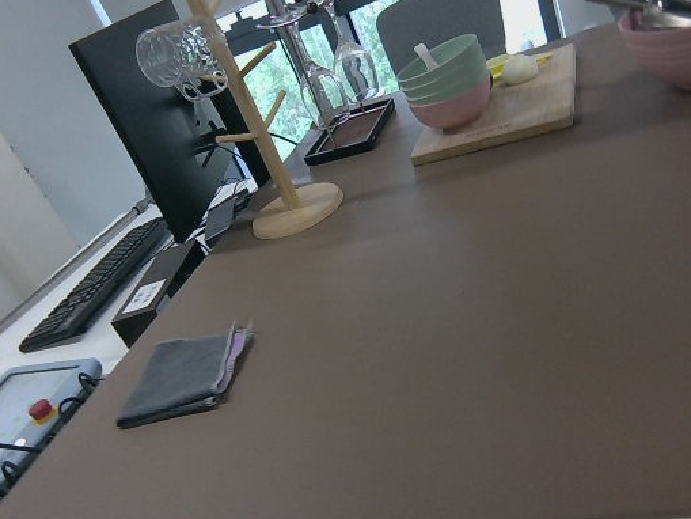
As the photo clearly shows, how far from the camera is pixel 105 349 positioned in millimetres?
1052

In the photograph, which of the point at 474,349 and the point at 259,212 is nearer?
the point at 474,349

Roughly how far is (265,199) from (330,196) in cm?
16.8

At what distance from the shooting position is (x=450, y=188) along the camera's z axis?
2.745 feet

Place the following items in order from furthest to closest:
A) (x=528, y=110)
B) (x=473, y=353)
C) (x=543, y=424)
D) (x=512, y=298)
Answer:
(x=528, y=110)
(x=512, y=298)
(x=473, y=353)
(x=543, y=424)

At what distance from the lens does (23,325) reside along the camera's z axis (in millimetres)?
1321

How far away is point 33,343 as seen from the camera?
1181 mm

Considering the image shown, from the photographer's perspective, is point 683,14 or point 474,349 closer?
point 474,349

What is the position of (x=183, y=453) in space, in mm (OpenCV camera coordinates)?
(-147, 177, 580)

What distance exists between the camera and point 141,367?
75.0 cm

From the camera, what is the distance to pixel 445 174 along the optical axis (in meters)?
0.881

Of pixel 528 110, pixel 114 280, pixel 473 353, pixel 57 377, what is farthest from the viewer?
pixel 114 280

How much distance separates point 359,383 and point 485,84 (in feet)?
1.827

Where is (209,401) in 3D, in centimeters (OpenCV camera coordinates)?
(-13.3, 13.9, 62.1)

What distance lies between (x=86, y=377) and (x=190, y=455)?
31.0 centimetres

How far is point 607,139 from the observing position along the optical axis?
77.9cm

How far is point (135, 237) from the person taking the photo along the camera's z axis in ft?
4.766

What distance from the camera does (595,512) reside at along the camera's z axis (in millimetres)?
371

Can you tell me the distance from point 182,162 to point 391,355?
60.2 centimetres

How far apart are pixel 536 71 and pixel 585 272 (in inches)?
22.19

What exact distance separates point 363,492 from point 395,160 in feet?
2.097

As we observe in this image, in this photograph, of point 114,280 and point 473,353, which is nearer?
point 473,353

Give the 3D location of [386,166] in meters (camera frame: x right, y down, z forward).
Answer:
(0.064, -0.147, 0.996)
